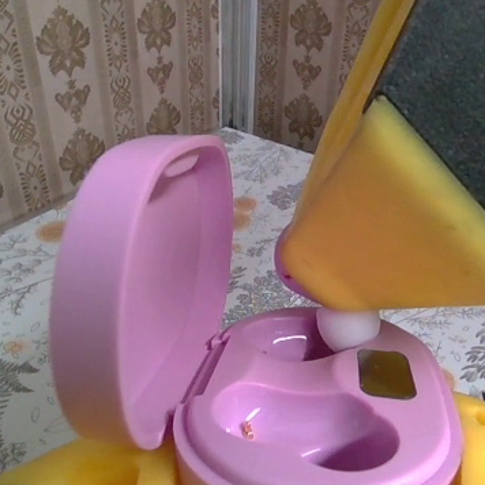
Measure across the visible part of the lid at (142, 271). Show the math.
Actual size ≈ 3.7 cm
Endpoints: (114, 441), (165, 136)
Size in the image = √((165 − 114)² + (441 − 136)²) = 309 px
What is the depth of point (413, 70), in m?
0.062
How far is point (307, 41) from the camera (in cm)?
76.1
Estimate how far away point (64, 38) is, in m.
0.574
